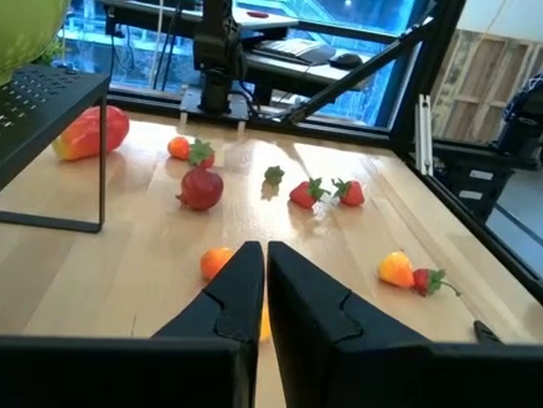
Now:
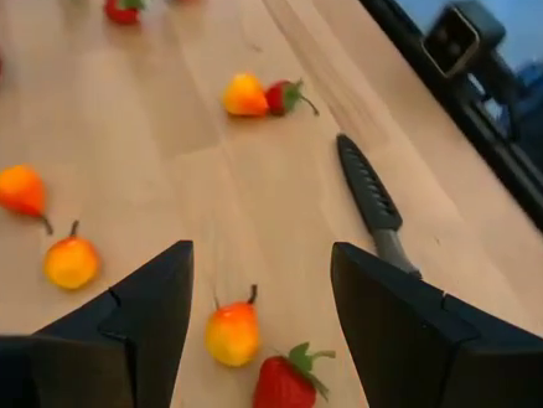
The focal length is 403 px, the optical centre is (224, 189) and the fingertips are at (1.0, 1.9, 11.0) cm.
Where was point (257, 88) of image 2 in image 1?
[407, 265]
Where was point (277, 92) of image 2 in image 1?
[423, 273]
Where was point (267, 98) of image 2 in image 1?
[413, 276]
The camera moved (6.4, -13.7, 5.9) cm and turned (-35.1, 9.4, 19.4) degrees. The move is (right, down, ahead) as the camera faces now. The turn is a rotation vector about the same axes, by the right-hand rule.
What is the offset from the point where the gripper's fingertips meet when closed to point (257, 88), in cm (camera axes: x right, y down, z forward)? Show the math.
In image 1: (407, 265)
Lens distortion: small
Corrected for the turn = (407, 265) rotated by (35.1, -9.4, -19.4) degrees = (320, -48)
Disparity in y = -48 − 88 = -136 px
Pixels from centre = -48 − 189 = -237 px
Depth = (focal length × move down − pixels from centre × move ahead) / disparity = (403 × (-13.7) − (-237) × 5.9) / (-136) = (-5521.1 − (-1398.3)) / (-136) = -4122.8 / (-136) = 30.3 cm
Right of the camera = (x − centre x) × depth / focal length = (257 − 224) × 30.3 / 403 = 2.5 cm
Down from the camera = (y − centre y) × depth / focal length = (88 − 189) × 30.3 / 403 = -7.6 cm
From the fingertips = (right, down, depth) − fingertips = (2.5, -7.6, 30.3) − (1.0, 1.9, 11.0) = (1.5, -9.5, 19.3) cm
If I closed now, would that point be between the fingertips? no
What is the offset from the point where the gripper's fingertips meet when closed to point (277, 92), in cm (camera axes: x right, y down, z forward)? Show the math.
In image 1: (423, 273)
Lens distortion: small
Corrected for the turn = (423, 273) rotated by (35.1, -9.4, -19.4) degrees = (336, -44)
Disparity in y = -44 − 92 = -136 px
Pixels from centre = -44 − 189 = -233 px
Depth = (focal length × move down − pixels from centre × move ahead) / disparity = (403 × (-13.7) − (-233) × 5.9) / (-136) = (-5521.1 − (-1374.7)) / (-136) = -4146.4 / (-136) = 30.5 cm
Right of the camera = (x − centre x) × depth / focal length = (277 − 224) × 30.5 / 403 = 4.0 cm
Down from the camera = (y − centre y) × depth / focal length = (92 − 189) × 30.5 / 403 = -7.3 cm
From the fingertips = (right, down, depth) − fingertips = (4.0, -7.3, 30.5) − (1.0, 1.9, 11.0) = (3.0, -9.2, 19.5) cm
If I closed now, would that point be between the fingertips? no
